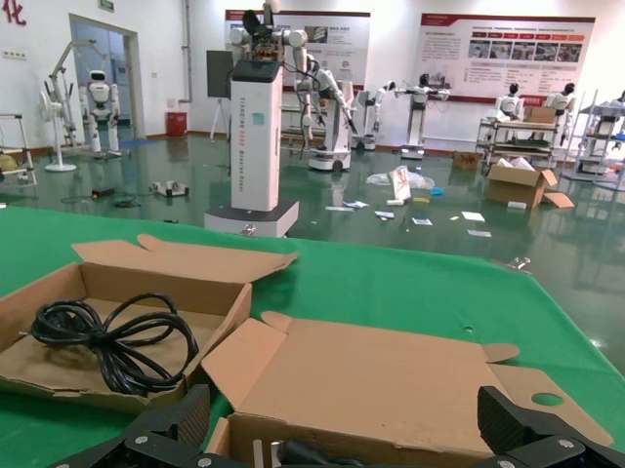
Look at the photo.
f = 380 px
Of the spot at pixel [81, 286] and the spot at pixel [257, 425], the spot at pixel [81, 286] is lower.
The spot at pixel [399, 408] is 3.8 centimeters above the work surface.
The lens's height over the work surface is 29.0 centimeters.
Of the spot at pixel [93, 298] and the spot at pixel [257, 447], the spot at pixel [93, 298] is lower.
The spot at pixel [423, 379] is 2.4 centimeters above the work surface.
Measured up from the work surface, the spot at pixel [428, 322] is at 0.0 centimeters.
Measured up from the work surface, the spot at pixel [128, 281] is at 3.3 centimeters.
